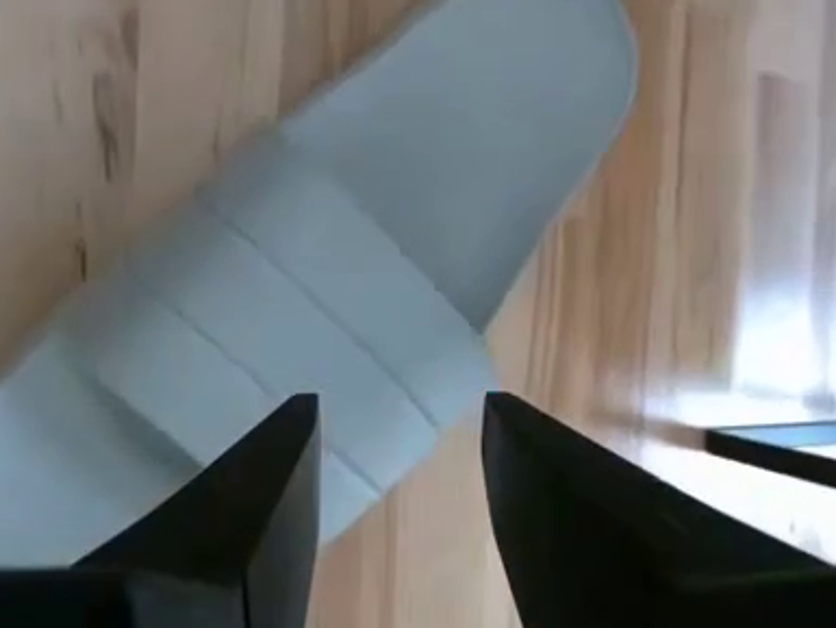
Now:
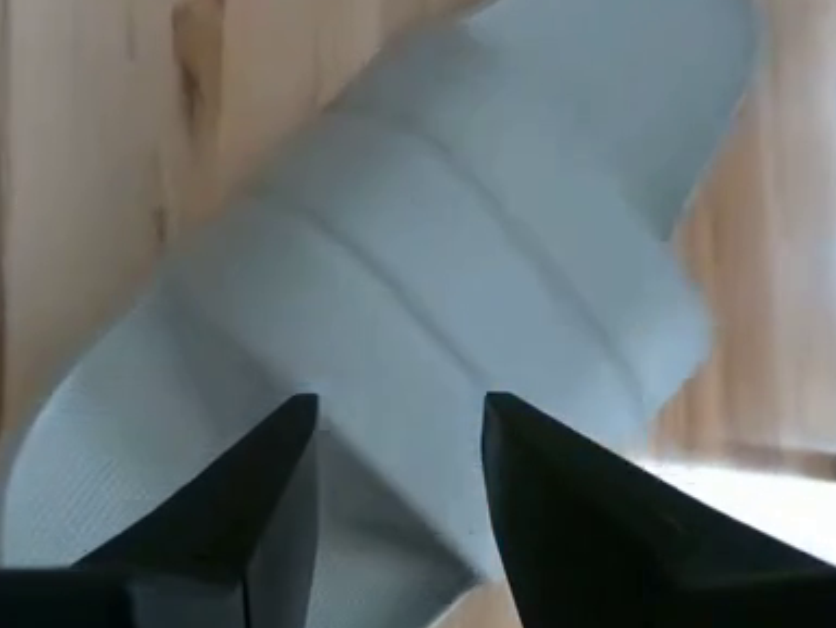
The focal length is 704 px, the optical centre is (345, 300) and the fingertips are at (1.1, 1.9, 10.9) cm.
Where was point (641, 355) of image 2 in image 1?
[432, 399]
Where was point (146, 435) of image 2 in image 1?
[67, 441]
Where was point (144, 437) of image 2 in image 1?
[65, 443]
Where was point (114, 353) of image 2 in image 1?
[33, 376]
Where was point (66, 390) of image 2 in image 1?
out of view
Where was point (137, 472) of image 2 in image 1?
[64, 470]
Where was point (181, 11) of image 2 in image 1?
[100, 78]
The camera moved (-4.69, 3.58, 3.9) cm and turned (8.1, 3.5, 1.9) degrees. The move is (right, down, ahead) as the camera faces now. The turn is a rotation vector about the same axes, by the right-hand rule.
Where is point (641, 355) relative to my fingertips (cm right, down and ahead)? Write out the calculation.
Match in image 1: (432, 399)
Lens distortion: small
Without the rotation = (432, 399) rotated by (-8.1, -3.5, -1.9) degrees = (396, 500)
Parallax in x = 396 - 641 = -245 px
Pixels from centre = 396 - 345 = 51 px
Depth = (focal length * move right - pixels from centre * move ahead) / parallax = (704 * (-4.69) - 51 * 3.9) / (-245) = (-3301.76 - 198.9) / (-245) = -3500.66 / (-245) = 14.3 cm
Right of the camera = (x - centre x) * depth / focal length = (641 - 345) * 14.3 / 704 = 6.0 cm
Down from the camera = (y - centre y) * depth / focal length = (355 - 300) * 14.3 / 704 = 1.1 cm
Offset = (right, down, depth) - fingertips = (6.0, 1.1, 14.3) - (1.1, 1.9, 10.9) = (4.9, -0.8, 3.4) cm
Between the fingers? no
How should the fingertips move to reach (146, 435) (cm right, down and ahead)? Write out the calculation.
Match in image 1: (67, 441)
Lens distortion: small
Without the rotation = (67, 441) rotated by (-8.1, -3.5, -1.9) degrees = (10, 564)
Parallax in x = 10 - 146 = -136 px
Pixels from centre = 10 - 345 = -335 px
Depth = (focal length * move right - pixels from centre * move ahead) / parallax = (704 * (-4.69) - (-335) * 3.9) / (-136) = (-3301.76 - (-1306.5)) / (-136) = -1995.26 / (-136) = 14.7 cm
Right of the camera = (x - centre x) * depth / focal length = (146 - 345) * 14.7 / 704 = -4.2 cm
Down from the camera = (y - centre y) * depth / focal length = (435 - 300) * 14.7 / 704 = 2.8 cm
Offset = (right, down, depth) - fingertips = (-4.2, 2.8, 14.7) - (1.1, 1.9, 10.9) = (-5.3, 0.9, 3.8) cm
Between the fingers? no
